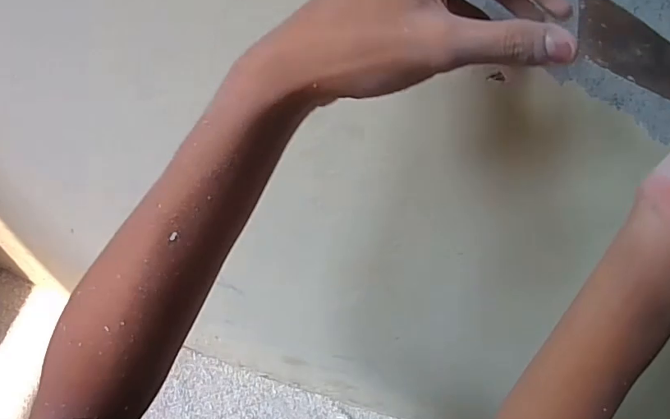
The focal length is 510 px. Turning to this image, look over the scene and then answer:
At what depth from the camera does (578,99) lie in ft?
1.14

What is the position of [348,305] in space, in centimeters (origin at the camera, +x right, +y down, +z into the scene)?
(1.7, 11.8, 61.7)

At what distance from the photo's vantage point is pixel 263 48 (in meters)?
0.22

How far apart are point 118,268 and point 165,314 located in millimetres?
36

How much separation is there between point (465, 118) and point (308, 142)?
0.14 metres

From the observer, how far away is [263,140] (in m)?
0.23

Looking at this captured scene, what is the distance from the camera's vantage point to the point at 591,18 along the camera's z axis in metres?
0.20

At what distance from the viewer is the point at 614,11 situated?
189 mm

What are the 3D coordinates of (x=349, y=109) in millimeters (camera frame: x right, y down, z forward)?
(12, -80, 403)

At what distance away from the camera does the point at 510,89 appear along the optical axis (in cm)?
35.6

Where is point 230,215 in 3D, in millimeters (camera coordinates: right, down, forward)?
(-53, 3, 255)

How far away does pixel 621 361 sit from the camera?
0.23m

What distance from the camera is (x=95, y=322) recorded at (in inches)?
9.71

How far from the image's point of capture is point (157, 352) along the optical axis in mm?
267
